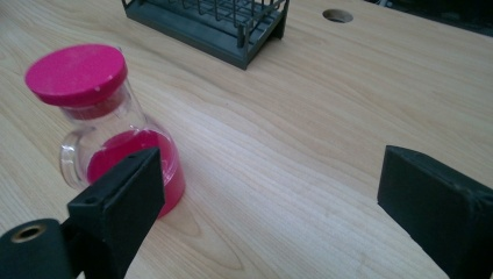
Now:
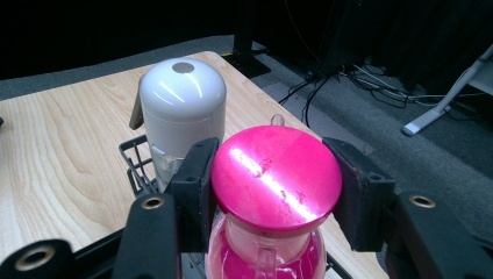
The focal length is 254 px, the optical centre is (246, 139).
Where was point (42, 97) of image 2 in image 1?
out of view
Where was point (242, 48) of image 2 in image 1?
out of view
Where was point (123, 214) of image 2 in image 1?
[121, 24]
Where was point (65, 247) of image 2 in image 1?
on the gripper
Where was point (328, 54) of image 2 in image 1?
out of view
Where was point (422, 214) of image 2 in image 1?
on the gripper
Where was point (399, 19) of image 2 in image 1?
out of view
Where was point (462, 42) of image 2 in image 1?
out of view
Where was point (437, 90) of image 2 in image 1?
out of view
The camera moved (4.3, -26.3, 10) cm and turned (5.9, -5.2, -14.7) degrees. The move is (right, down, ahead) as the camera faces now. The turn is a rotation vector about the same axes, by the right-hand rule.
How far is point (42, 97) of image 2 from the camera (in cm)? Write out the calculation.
In image 1: out of view, so can't triangulate
Depth ≈ 43.5 cm
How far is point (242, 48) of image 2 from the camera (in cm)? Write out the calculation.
In image 1: out of view, so can't triangulate
Depth ≈ 149.7 cm
